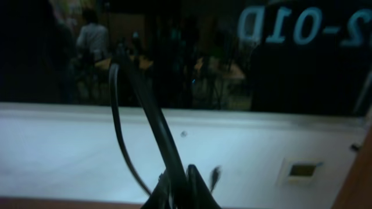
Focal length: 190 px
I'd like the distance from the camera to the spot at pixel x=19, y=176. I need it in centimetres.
68.9 cm.

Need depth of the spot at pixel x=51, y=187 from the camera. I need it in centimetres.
70.6 cm.

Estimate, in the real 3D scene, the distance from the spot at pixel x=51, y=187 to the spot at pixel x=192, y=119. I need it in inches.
23.7 in.

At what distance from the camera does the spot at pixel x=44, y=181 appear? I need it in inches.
27.4 in.

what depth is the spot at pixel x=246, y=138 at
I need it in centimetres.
60.0 cm.

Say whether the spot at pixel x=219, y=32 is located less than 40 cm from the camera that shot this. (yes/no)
No.

